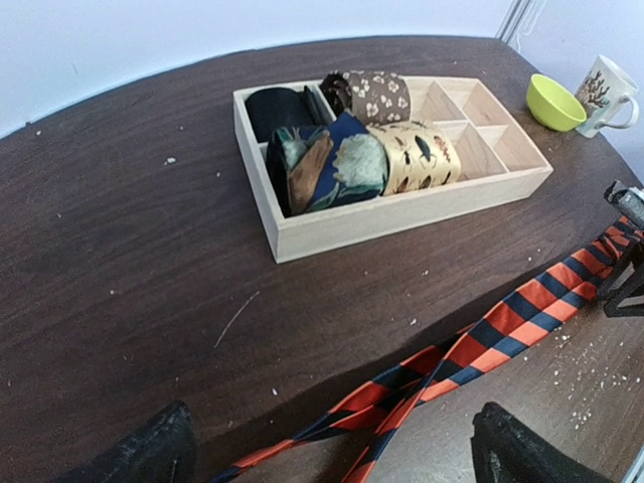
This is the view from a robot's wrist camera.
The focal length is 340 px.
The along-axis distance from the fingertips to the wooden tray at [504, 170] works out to 24.2 cm.
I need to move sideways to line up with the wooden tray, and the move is 16.7 cm right.
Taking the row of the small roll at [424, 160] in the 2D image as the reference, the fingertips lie below it.
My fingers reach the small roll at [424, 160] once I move 6.8 cm right, 4.9 cm up and 18.9 cm forward.
